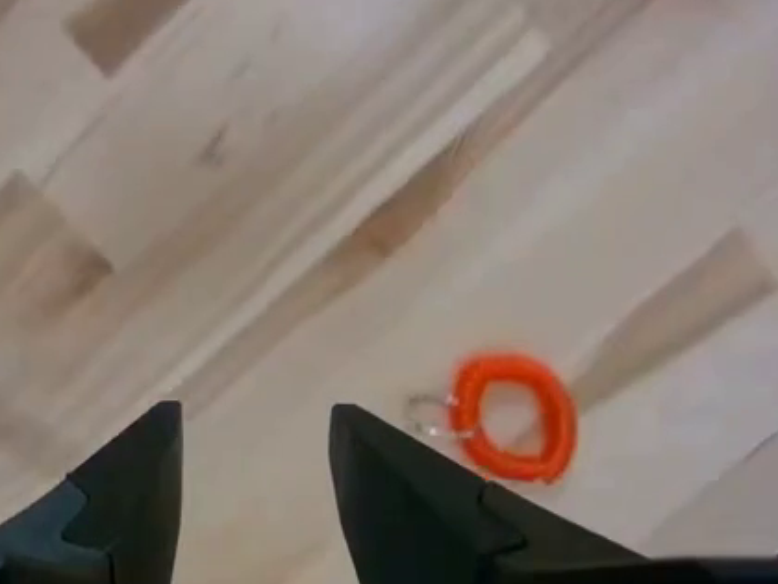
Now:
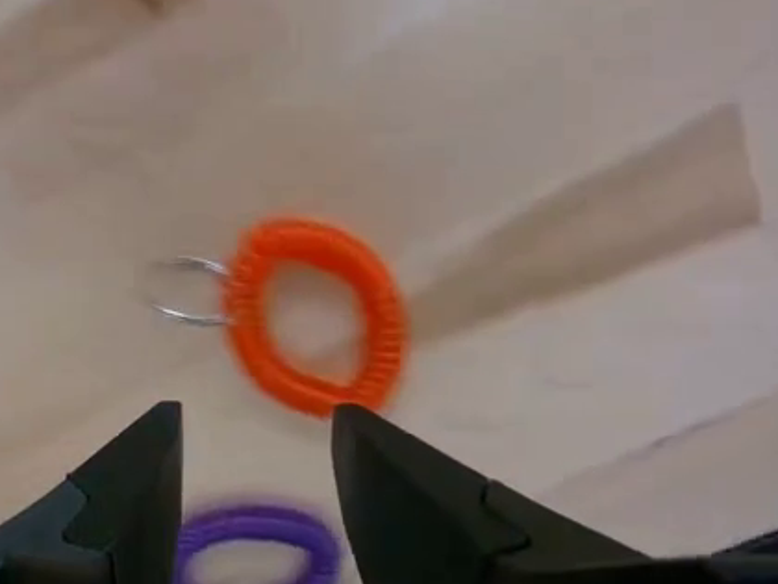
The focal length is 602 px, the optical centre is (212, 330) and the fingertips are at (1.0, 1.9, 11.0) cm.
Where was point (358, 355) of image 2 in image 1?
[543, 433]
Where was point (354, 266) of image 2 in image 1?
[532, 375]
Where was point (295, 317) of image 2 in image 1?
[499, 417]
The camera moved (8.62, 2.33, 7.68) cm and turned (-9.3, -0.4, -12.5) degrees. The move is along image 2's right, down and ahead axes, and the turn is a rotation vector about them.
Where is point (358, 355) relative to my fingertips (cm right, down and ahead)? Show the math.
Match in image 1: (543, 433)
Lens distortion: small
With the camera's turn undone = (543, 433) rotated by (9.3, 0.4, 12.5) degrees = (521, 403)
Shift in x = 521 − 358 = 163 px
Pixels from centre = 521 − 212 = 309 px
Depth = (focal length × move right − pixels from centre × move ahead) ÷ shift = (602 × 8.62 − 309 × 7.68) ÷ 163 = (5189.24 − 2373.12) ÷ 163 = 2816.12 ÷ 163 = 17.3 cm
Right of the camera = (x − centre x) × depth ÷ focal length = (358 − 212) × 17.3 ÷ 602 = 4.2 cm
Down from the camera = (y − centre y) × depth ÷ focal length = (355 − 330) × 17.3 ÷ 602 = 0.7 cm
Offset = (right, down, depth) − fingertips = (4.2, 0.7, 17.3) − (1.0, 1.9, 11.0) = (3.2, -1.2, 6.3) cm
Between the fingers? no
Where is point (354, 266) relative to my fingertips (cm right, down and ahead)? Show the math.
Match in image 1: (532, 375)
Lens distortion: small
With the camera's turn undone = (532, 375) rotated by (9.3, 0.4, 12.5) degrees = (528, 346)
Shift in x = 528 − 354 = 174 px
Pixels from centre = 528 − 212 = 316 px
Depth = (focal length × move right − pixels from centre × move ahead) ÷ shift = (602 × 8.62 − 316 × 7.68) ÷ 174 = (5189.24 − 2426.88) ÷ 174 = 2762.36 ÷ 174 = 15.9 cm
Right of the camera = (x − centre x) × depth ÷ focal length = (354 − 212) × 15.9 ÷ 602 = 3.8 cm
Down from the camera = (y − centre y) × depth ÷ focal length = (266 − 330) × 15.9 ÷ 602 = -1.7 cm
Offset = (right, down, depth) − fingertips = (3.8, -1.7, 15.9) − (1.0, 1.9, 11.0) = (2.8, -3.6, 4.9) cm
Between the fingers? no
